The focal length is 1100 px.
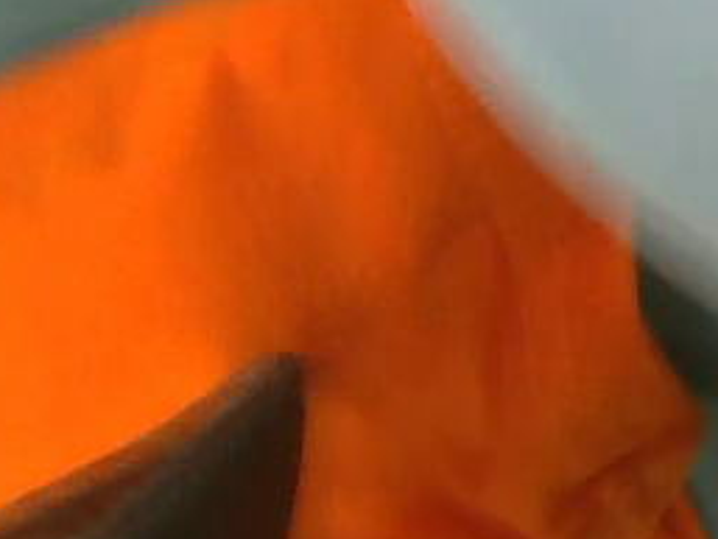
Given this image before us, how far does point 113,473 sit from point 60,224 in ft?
0.18

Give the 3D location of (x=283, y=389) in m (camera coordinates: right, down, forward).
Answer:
(-0.008, 0.014, 0.130)

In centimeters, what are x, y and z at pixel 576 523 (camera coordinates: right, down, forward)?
(2.9, 3.4, 14.7)

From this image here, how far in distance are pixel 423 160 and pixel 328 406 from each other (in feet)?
0.11

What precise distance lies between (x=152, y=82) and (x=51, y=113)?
1.4 centimetres

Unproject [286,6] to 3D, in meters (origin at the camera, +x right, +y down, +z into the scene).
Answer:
(-0.009, -0.033, 0.140)

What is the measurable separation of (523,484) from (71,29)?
0.09 m

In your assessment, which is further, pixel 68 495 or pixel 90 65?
pixel 90 65

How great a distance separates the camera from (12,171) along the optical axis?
150mm

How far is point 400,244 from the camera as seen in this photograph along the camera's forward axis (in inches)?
5.47

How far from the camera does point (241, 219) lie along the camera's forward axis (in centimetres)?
14.3

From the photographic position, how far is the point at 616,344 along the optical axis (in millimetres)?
141

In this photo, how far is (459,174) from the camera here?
0.14 metres

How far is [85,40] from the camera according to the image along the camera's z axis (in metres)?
0.16

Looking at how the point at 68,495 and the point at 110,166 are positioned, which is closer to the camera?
the point at 68,495

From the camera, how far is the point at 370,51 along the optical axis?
137 millimetres

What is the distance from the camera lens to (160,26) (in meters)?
0.14

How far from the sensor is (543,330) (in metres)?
0.14

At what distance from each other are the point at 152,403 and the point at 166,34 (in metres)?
0.05
